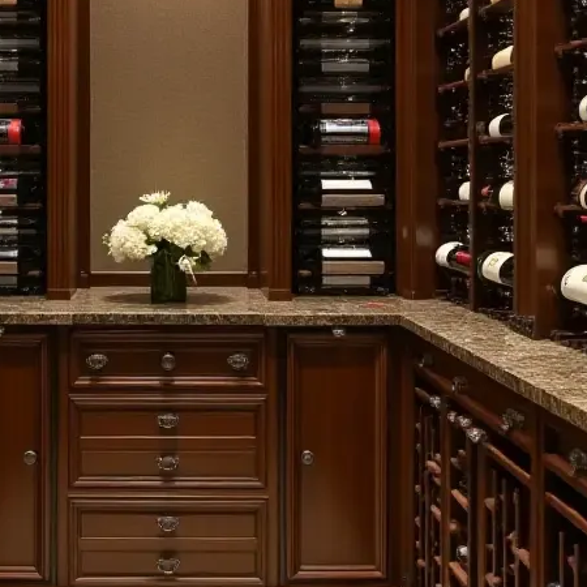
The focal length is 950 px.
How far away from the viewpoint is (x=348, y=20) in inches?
149

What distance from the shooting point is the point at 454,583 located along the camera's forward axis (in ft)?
10.1

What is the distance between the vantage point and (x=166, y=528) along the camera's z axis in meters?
3.46

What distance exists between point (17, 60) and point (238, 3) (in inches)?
37.5

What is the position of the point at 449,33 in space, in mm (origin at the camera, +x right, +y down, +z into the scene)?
(579, -974, 3547)

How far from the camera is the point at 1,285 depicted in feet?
12.2

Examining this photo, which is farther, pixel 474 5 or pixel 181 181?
pixel 181 181

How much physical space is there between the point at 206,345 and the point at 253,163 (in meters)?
0.91

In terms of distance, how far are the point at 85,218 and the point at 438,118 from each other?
4.88 ft

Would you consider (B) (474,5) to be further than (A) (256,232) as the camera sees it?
No

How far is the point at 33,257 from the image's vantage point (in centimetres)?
374

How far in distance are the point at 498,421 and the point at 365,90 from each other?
5.64ft

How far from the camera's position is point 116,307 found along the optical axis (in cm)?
345

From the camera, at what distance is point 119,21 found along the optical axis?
382cm

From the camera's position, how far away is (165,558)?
3.48 metres

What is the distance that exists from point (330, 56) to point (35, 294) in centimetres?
152

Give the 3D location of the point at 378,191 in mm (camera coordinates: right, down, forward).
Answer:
(338, -418, 3865)

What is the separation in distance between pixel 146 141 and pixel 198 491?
142cm

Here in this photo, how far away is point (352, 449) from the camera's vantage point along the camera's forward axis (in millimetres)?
3520

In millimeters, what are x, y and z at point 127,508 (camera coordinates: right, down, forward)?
(-599, 760, 3446)
